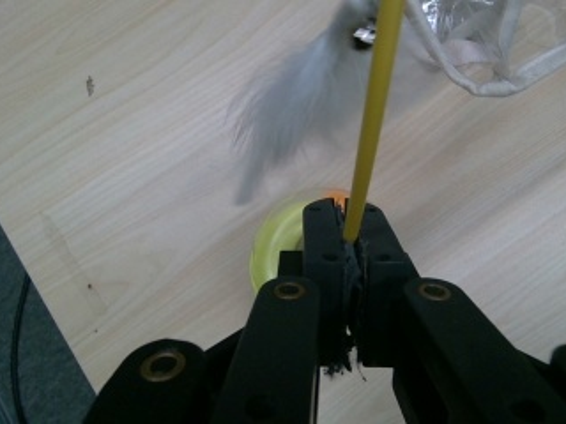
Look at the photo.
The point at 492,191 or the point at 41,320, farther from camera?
The point at 41,320
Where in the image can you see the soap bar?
No soap bar visible
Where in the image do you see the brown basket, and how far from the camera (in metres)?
No brown basket in this image
